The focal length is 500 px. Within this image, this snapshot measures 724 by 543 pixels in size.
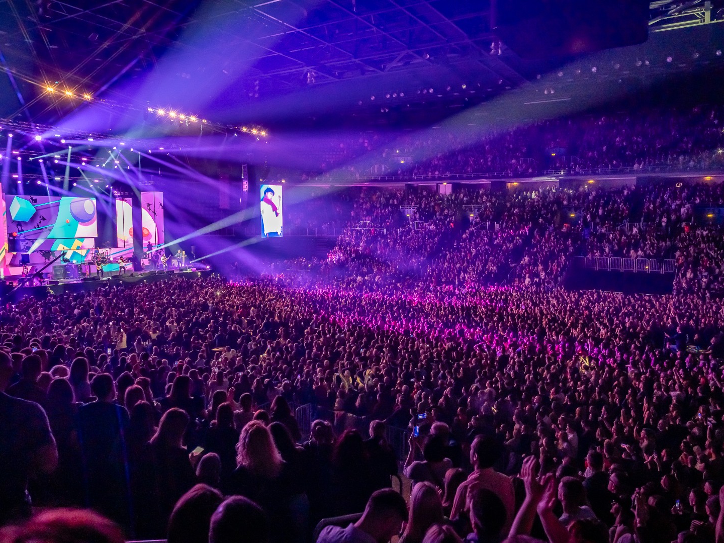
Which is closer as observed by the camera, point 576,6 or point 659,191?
point 576,6

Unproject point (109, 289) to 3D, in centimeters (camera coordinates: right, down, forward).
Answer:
(-777, 57, 1535)

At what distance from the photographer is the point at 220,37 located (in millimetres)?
13763

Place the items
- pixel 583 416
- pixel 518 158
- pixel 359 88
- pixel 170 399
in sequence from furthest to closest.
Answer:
pixel 518 158 → pixel 359 88 → pixel 583 416 → pixel 170 399

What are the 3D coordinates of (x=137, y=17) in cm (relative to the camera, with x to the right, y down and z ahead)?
(-534, -602, 1183)

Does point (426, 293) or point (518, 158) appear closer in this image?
point (426, 293)

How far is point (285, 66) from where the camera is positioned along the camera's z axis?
17.4 m

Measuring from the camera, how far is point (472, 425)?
578cm

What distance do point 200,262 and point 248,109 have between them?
8659 mm

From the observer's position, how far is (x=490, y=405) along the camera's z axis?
21.1ft

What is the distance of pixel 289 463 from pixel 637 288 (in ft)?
68.5

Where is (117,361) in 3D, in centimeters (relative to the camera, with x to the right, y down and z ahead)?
(-380, 140, 775)

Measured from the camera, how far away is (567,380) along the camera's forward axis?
7.70 meters

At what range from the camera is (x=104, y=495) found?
3.06 metres

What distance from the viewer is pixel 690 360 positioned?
879 cm

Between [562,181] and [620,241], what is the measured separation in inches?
269

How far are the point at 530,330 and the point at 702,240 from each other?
13213mm

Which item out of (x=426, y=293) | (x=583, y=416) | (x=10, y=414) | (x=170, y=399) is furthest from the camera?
(x=426, y=293)

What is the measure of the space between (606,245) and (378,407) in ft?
62.2

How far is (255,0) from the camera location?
11.3m

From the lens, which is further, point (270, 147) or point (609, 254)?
point (270, 147)

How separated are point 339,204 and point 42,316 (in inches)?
981

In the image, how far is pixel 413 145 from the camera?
107 feet
